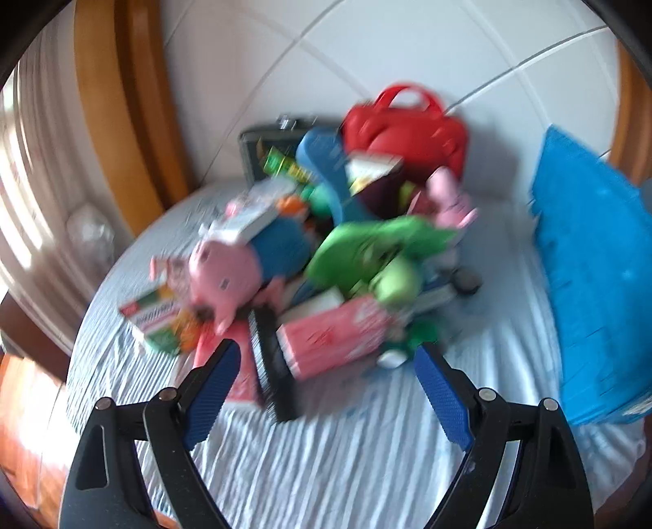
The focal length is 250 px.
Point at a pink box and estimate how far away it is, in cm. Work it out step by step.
Pixel: (320, 342)
Edge pixels: (284, 355), (389, 317)
Span in the image = √((389 − 284)² + (355 − 317)²) = 112 px
Actual span ≈ 12.5 cm
Distance = focal length × actual span / span in the image = 250 × 12.5 / 112 = 27.9 cm
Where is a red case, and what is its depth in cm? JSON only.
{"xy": [431, 140], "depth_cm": 44.2}
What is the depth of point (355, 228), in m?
0.28
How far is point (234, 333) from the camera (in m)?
0.31
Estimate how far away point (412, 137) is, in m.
0.45
